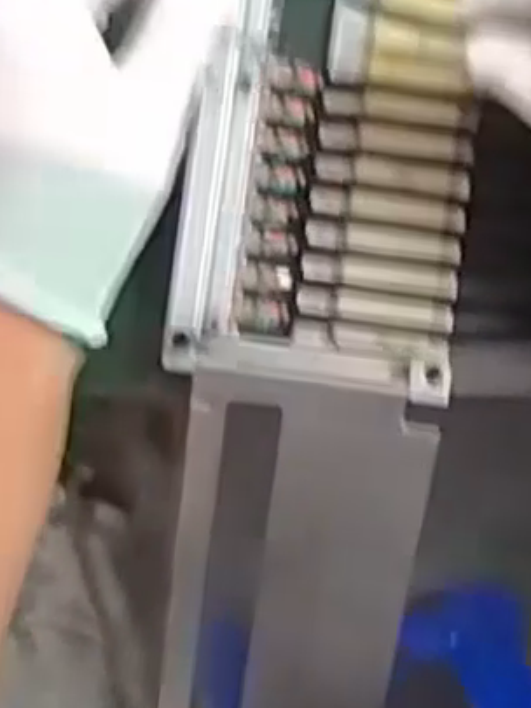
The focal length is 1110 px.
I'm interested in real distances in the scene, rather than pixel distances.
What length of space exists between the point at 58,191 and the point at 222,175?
0.071m

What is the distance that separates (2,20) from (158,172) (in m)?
0.063

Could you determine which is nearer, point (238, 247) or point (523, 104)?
point (523, 104)

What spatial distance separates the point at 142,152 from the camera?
1.136 feet

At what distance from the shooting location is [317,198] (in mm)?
397

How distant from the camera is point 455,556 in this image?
1.030 meters

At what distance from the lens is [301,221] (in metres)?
0.394

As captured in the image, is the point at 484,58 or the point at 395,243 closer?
the point at 484,58

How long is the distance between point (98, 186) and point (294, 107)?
87 mm

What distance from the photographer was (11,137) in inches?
13.20

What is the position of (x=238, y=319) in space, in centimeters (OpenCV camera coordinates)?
(-0.9, -1.2, 39.3)

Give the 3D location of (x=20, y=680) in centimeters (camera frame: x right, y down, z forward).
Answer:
(-9.4, 12.6, 42.9)

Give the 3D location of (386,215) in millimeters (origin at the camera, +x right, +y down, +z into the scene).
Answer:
(43, -49, 393)

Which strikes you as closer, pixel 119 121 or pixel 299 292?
pixel 119 121

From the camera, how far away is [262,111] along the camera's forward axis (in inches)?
15.50

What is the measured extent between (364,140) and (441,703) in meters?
0.806

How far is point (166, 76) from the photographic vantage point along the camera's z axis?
0.345 metres

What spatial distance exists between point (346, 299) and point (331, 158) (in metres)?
0.051

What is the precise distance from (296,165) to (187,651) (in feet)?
0.613

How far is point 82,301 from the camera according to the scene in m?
0.344

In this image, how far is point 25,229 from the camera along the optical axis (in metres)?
0.336
